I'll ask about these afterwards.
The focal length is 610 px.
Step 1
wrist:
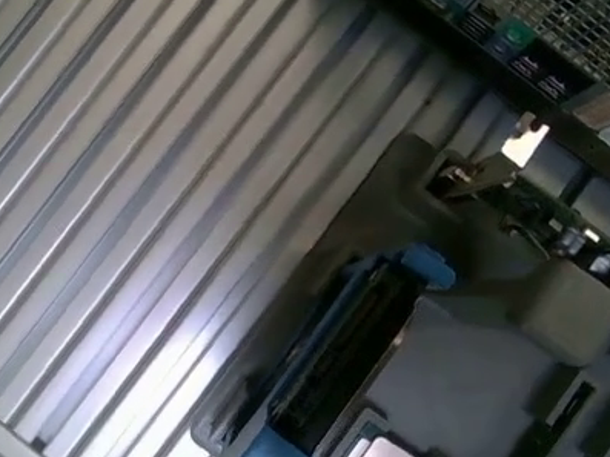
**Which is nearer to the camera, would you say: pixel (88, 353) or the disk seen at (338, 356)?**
The disk seen at (338, 356).

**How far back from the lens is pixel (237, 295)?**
~33.8 cm.

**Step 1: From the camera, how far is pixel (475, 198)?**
~29.8 cm.

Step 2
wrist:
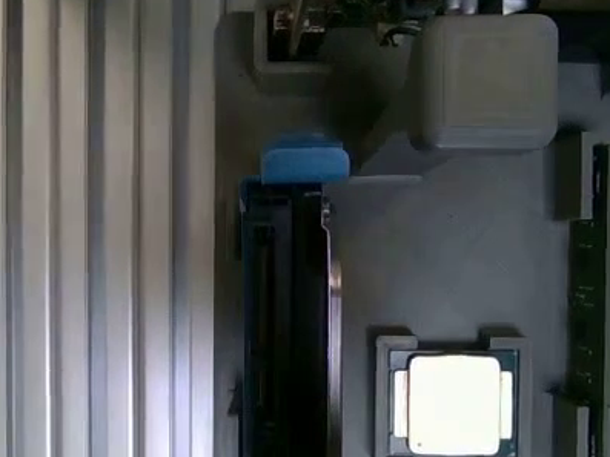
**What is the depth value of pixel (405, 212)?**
~26.3 cm.

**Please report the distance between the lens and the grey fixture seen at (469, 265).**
~26.4 cm.

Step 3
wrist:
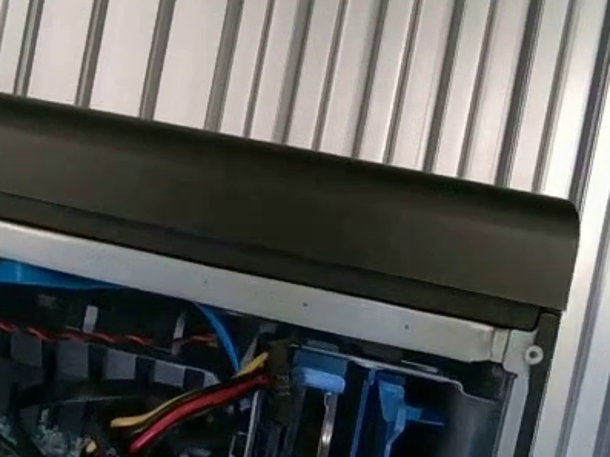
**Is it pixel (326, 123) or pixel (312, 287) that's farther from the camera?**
Pixel (326, 123).

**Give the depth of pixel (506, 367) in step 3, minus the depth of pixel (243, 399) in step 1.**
-15.3 cm.

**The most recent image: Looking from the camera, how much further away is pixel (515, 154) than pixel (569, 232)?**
~18.0 cm.

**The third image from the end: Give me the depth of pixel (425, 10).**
~34.3 cm.

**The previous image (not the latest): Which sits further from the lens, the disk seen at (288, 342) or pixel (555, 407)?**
Pixel (555, 407).

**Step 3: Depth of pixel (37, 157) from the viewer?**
~16.9 cm.

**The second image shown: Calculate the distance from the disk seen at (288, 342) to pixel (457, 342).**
~15.2 cm.

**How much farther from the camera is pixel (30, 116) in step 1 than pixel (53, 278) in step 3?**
15.8 cm.

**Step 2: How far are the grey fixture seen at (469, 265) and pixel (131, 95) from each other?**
~16.6 cm.

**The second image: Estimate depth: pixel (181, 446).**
~26.6 cm.

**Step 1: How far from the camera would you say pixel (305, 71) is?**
~35.2 cm.

